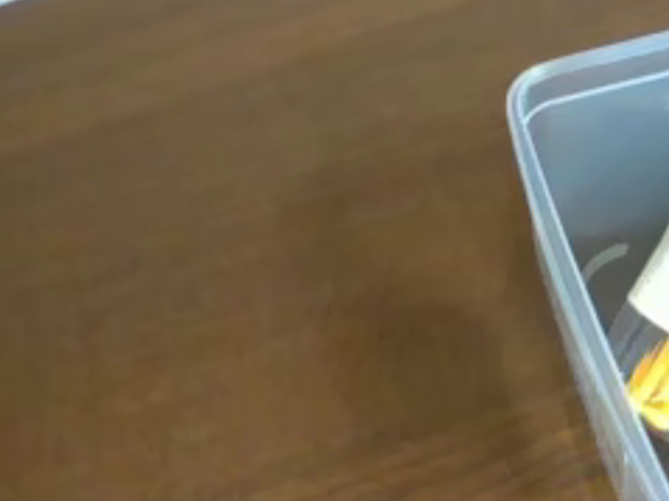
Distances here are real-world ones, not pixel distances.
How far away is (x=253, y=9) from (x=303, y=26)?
3.8 cm

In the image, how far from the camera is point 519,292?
0.397 m

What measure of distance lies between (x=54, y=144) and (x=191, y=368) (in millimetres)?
177

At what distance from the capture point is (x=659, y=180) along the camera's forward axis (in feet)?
1.232

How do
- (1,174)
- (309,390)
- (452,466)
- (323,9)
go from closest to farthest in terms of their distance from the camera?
(452,466) < (309,390) < (1,174) < (323,9)

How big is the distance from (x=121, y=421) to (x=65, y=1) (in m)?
0.313

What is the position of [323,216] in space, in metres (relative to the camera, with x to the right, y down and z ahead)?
(-0.006, -0.016, 0.438)

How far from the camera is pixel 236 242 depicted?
437mm

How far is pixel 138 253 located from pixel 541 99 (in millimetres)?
210

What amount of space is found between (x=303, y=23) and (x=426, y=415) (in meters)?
0.254

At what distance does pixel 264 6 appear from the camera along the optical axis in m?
0.537

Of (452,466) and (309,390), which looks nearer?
(452,466)

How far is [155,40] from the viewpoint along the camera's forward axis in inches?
21.13

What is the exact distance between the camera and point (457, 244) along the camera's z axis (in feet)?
1.365

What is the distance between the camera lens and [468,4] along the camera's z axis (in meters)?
0.508

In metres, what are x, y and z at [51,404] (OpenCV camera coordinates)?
(-0.127, 0.069, 0.399)

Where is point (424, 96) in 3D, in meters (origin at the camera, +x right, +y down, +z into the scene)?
(0.045, -0.079, 0.473)

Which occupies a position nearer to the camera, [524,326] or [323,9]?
[524,326]

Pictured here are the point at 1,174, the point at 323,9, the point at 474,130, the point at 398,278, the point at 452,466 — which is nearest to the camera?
the point at 452,466

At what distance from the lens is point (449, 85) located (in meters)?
0.474

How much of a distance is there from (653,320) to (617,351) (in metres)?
0.021

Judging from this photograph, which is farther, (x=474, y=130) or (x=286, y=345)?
(x=474, y=130)

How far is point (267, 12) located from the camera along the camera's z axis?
0.534 metres
